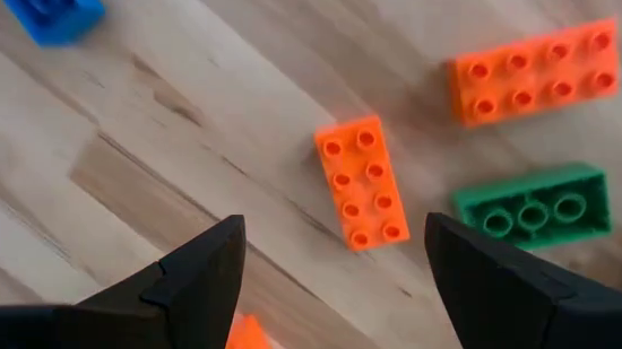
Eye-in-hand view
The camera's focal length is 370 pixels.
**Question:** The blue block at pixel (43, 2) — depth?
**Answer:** Somewhere near 17.3 cm.

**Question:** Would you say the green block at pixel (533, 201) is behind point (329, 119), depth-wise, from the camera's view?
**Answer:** Nope

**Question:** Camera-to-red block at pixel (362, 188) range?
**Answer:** 17.8 cm, roughly.

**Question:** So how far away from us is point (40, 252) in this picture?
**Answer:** The depth is 24.2 cm.

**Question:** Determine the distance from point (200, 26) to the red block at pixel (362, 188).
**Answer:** About 12.0 cm, straight-line.

